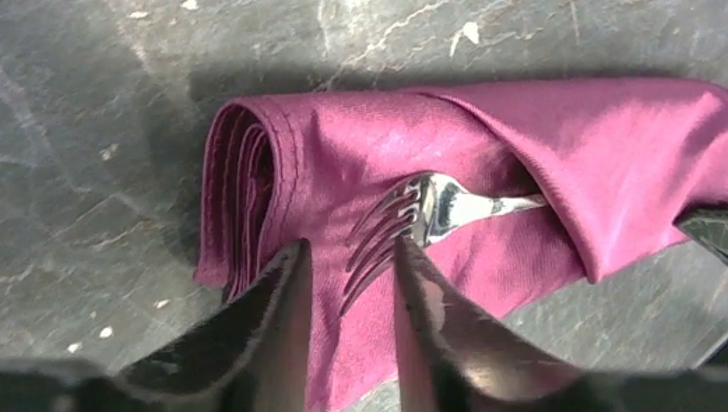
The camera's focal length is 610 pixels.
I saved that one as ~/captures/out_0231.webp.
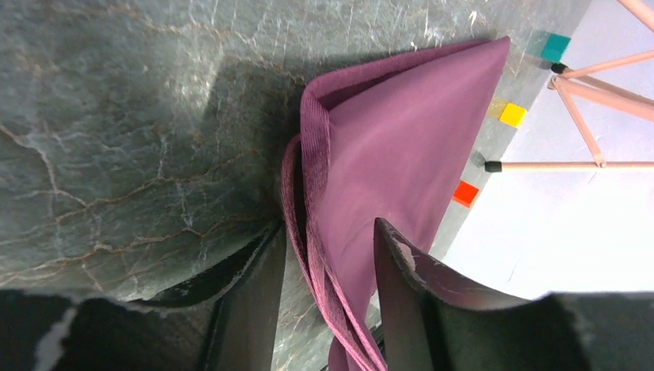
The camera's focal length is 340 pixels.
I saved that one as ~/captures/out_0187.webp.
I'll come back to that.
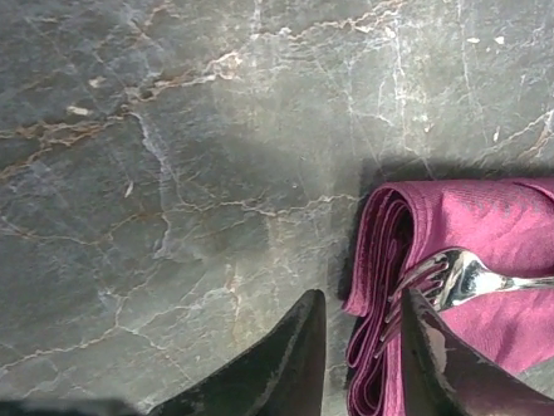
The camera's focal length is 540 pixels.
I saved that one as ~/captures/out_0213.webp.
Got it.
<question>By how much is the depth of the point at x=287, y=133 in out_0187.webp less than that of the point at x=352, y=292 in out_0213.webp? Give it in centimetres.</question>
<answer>5.0 centimeters</answer>
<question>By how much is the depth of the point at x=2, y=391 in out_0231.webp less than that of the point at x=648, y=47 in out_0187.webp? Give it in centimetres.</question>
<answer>60.3 centimeters</answer>
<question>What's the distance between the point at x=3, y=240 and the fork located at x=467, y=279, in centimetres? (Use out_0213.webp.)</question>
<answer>13.8 centimeters</answer>
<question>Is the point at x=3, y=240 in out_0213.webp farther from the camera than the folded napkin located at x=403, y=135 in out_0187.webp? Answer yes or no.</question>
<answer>no</answer>
